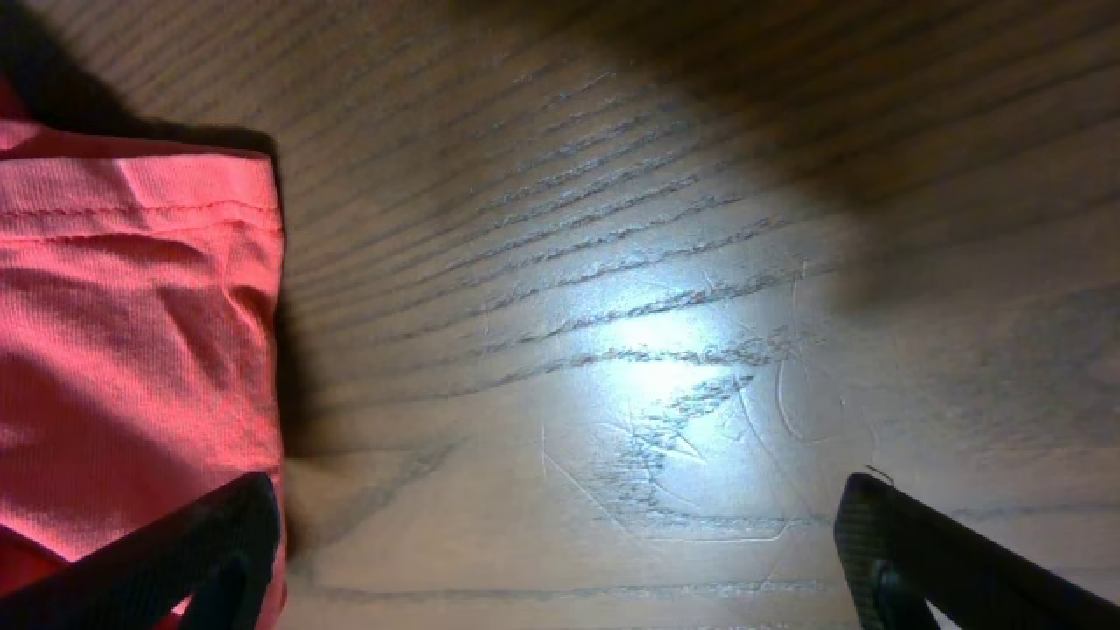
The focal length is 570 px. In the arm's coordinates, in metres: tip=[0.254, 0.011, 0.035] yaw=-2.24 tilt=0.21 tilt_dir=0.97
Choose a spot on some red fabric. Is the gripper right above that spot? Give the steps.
Red fabric: pixel (142, 237)
Going straight down, the gripper lands at: (599, 368)
Error right in the picture ≈ -0.113 m
Error up in the picture ≈ 0.029 m
Picture right, in the arm's axes = (cos(yaw), sin(yaw)) = (cos(-2.24), sin(-2.24)) = (-0.620, -0.784)
Picture up, in the arm's axes = (-sin(yaw), cos(yaw)) = (0.784, -0.620)
Move = error right · picture right + error up · picture up = -0.113 · (-0.620, -0.784) + 0.029 · (0.784, -0.620) = (0.093, 0.071) m
Target = tip + move = (0.254, 0.011) + (0.093, 0.071) = (0.347, 0.082) m
Length of the move = √(0.093² + 0.071²) = 0.117 m
Lined up (within 0.02 m)? 0.117 ≥ 0.02, so no
